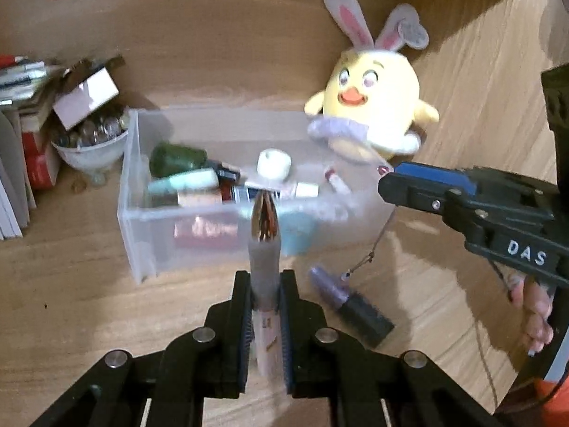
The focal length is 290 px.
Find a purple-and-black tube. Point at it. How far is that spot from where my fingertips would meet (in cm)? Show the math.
Where the fingertips would meet: pixel (265, 282), depth ≈ 13.1 cm
Purple-and-black tube: pixel (348, 307), depth ≈ 21.2 cm
Ahead = object depth - fingertip depth = 21.2 - 13.1 = 8.1 cm
Right of the fingertips ≈ 6.6 cm
Down from the fingertips ≈ 4.5 cm
Distance = sqrt(ahead^2 + right^2 + down^2) = sqrt(8.1^2 + 6.6^2 + 4.5^2) = 11.4 cm
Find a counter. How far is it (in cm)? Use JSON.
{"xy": [32, 326], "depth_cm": 15.6}
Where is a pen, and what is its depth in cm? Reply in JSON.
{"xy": [265, 251], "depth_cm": 9.5}
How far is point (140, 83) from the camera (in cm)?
33.2
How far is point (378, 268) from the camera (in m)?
0.275
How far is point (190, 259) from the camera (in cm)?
22.3
